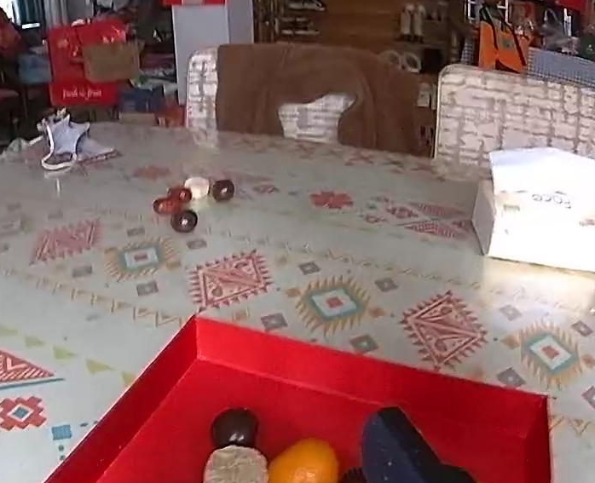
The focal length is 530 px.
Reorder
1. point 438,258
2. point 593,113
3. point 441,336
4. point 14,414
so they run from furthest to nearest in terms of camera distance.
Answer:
point 593,113
point 438,258
point 441,336
point 14,414

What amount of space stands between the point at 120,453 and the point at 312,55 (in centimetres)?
87.8

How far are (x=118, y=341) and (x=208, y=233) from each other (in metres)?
0.188

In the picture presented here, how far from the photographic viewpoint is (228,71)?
1026 mm

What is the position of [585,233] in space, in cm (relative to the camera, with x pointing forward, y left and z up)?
(47.6, -29.6, 1.0)

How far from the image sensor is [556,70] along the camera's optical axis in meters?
2.564

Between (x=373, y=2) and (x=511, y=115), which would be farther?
(x=373, y=2)

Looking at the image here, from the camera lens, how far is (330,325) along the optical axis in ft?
1.299

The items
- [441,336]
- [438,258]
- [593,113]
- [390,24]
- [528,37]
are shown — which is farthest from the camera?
[390,24]

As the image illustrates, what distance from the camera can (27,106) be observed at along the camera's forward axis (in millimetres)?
3217

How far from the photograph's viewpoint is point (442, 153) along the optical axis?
98.8 cm

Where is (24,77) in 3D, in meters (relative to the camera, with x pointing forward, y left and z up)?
(3.241, 1.884, 1.207)

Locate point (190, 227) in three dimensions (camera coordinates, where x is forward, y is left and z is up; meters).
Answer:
(0.525, 0.108, 0.014)

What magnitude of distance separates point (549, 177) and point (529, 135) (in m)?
0.515

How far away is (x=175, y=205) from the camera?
0.552 meters

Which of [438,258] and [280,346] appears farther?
[438,258]

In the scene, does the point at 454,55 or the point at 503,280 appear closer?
the point at 503,280

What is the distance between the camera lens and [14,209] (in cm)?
56.2

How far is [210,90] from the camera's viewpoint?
1.047 meters

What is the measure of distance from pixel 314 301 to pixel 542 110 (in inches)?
29.91

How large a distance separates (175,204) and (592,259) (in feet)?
1.485

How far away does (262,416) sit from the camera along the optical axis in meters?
0.303

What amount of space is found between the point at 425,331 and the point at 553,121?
74.2 centimetres
